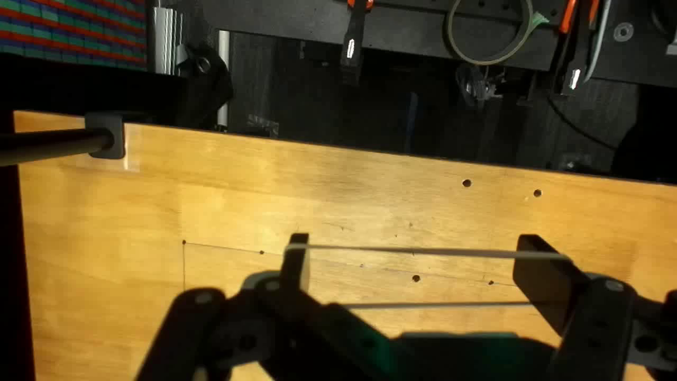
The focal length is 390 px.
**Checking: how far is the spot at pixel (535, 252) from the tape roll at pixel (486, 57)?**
about 34.0 cm

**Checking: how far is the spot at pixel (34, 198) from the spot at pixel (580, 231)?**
about 67.9 cm

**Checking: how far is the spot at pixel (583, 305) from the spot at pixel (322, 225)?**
about 38.7 cm

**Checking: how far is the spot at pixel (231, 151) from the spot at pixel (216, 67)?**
about 92.4 cm

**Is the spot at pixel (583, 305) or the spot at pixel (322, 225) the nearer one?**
the spot at pixel (583, 305)

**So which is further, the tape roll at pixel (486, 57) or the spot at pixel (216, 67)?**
the spot at pixel (216, 67)

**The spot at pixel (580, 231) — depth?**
about 45.1 cm

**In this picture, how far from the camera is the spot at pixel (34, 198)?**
about 50.5 cm

